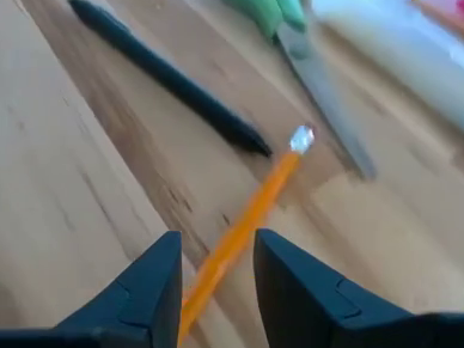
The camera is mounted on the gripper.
Considering only the image's vertical axis, the way the black pen seen at (234,129) lies from the orange pencil seen at (221,260) is up.
Looking at the black pen seen at (234,129), you'd find the gripper off to the left in this shot.
